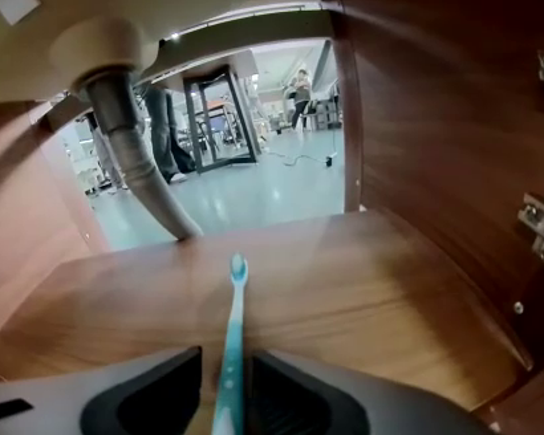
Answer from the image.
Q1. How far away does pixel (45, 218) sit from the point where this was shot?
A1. About 22.8 cm.

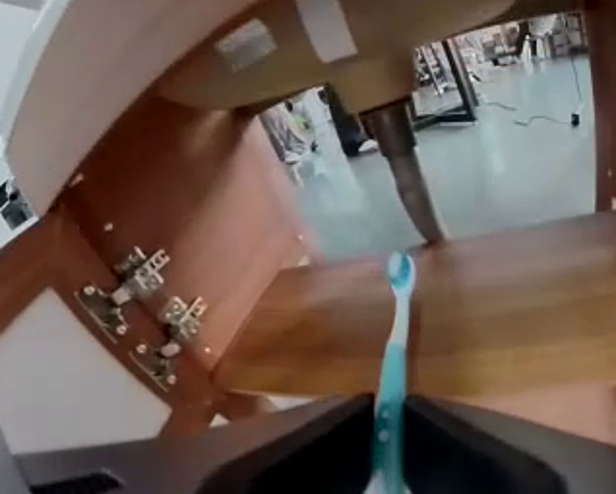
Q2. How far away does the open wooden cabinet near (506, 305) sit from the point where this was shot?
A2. About 22.9 cm.

